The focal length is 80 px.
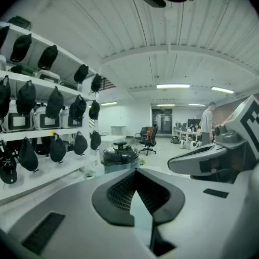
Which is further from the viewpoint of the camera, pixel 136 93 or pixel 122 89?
pixel 136 93

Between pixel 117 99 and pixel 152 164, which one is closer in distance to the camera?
pixel 152 164

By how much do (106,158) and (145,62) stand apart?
264.0cm

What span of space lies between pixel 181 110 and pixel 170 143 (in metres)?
2.52

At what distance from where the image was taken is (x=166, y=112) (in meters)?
4.75

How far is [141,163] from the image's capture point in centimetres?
65.9

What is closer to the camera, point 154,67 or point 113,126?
point 154,67

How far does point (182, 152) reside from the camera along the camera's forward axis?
269.8 centimetres

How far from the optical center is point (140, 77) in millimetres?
2589

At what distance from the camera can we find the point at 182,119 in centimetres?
447.2

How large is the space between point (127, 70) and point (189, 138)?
4.55 m

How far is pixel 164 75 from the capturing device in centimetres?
226.7

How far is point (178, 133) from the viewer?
4.41 metres

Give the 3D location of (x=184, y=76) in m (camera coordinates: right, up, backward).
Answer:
(1.984, 1.959, -2.068)

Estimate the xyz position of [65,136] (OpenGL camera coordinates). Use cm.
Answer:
(-307.6, -33.6, -310.7)

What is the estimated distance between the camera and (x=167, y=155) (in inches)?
98.90

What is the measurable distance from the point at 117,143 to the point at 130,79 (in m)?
3.11
